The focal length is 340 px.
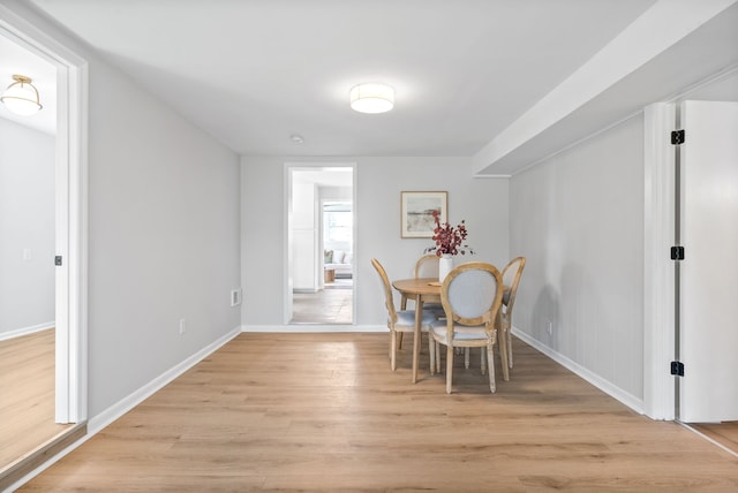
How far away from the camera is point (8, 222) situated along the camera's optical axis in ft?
12.4

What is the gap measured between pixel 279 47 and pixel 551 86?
75.7 inches

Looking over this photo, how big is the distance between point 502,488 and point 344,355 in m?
2.13

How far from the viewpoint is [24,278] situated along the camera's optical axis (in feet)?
12.9

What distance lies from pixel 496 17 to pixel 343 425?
246 centimetres

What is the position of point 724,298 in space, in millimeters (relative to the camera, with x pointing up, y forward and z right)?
(-322, 2111, 2184)

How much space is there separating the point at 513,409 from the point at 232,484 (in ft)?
5.92

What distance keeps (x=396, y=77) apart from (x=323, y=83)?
20.6 inches

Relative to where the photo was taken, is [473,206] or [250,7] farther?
[473,206]

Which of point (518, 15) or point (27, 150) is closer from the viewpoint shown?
point (518, 15)

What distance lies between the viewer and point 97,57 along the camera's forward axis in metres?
2.11

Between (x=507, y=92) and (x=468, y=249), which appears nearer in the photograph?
(x=507, y=92)

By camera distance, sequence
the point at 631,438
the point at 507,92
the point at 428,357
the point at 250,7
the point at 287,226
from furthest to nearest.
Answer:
the point at 287,226 → the point at 428,357 → the point at 507,92 → the point at 631,438 → the point at 250,7

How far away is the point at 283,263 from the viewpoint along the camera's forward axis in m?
4.54

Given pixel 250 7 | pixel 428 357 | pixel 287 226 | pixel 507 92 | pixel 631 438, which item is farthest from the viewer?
pixel 287 226

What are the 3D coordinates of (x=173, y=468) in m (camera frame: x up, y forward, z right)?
(-1.13, 1.75, -0.99)

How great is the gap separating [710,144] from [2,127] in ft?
20.6

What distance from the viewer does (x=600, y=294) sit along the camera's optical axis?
275 centimetres

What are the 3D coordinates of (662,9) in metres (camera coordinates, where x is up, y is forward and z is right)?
(1.09, 1.58, 1.35)

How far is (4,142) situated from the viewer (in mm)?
3691

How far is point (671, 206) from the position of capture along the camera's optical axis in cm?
216

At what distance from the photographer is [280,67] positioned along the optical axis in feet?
7.40

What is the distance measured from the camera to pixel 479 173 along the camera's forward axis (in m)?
4.39
